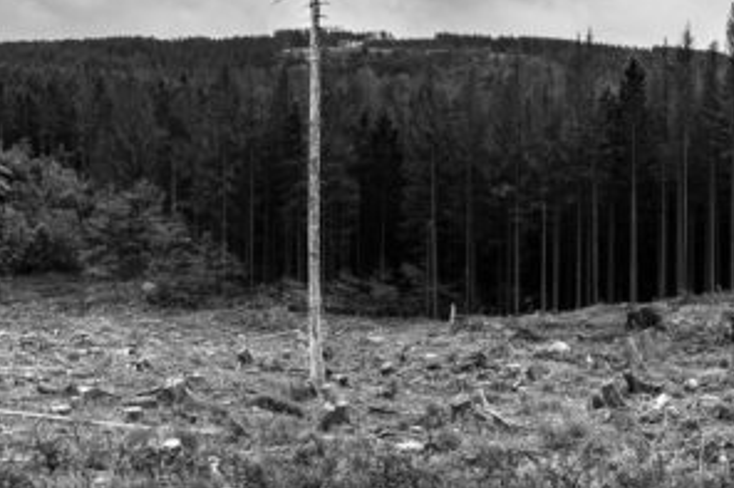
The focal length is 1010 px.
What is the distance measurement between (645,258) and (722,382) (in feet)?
168

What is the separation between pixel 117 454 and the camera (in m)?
12.7

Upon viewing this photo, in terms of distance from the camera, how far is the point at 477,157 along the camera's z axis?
2512 inches

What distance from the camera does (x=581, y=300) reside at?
63.4 m

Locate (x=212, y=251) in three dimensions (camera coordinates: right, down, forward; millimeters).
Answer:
(-10617, 448, 68877)

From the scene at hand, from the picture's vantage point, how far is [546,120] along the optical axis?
74.0 m

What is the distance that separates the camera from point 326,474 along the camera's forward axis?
1125 centimetres

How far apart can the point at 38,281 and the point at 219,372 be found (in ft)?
126

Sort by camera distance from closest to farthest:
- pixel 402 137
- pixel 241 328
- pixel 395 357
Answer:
pixel 395 357 → pixel 241 328 → pixel 402 137

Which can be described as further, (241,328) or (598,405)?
(241,328)

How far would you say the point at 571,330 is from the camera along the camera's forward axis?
111 ft

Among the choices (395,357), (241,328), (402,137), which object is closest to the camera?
(395,357)

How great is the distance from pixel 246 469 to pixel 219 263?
5647 centimetres

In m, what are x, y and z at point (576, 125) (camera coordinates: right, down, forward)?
(13.46, -7.75, 65.46)

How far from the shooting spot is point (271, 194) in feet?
233

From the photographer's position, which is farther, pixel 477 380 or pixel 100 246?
pixel 100 246

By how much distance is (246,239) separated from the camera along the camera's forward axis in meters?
72.7

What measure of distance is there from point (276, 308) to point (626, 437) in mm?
36379

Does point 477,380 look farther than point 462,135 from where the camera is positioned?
No

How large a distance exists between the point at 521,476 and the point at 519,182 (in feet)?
172

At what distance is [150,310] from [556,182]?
89.1 ft

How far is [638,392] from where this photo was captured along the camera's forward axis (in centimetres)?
1983

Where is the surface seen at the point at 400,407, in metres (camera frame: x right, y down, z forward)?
(0.60, 2.99, 19.22)
